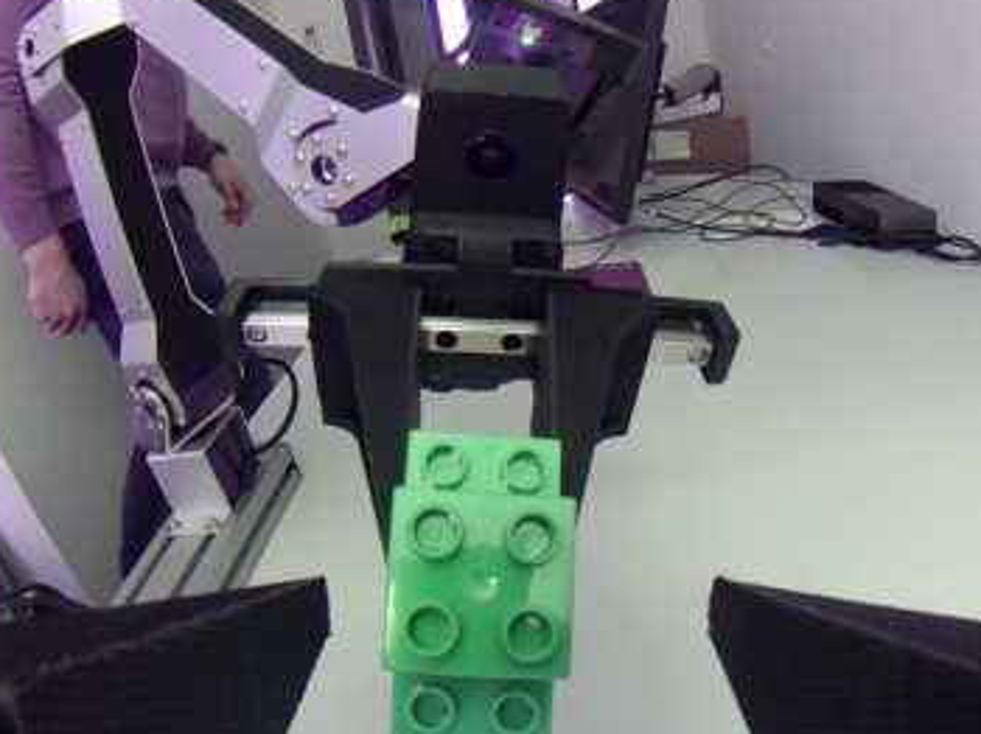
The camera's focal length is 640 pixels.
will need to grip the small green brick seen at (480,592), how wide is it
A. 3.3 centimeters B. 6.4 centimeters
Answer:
A. 3.3 centimeters
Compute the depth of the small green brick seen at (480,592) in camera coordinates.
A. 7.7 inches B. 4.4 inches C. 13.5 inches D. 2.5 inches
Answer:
B. 4.4 inches
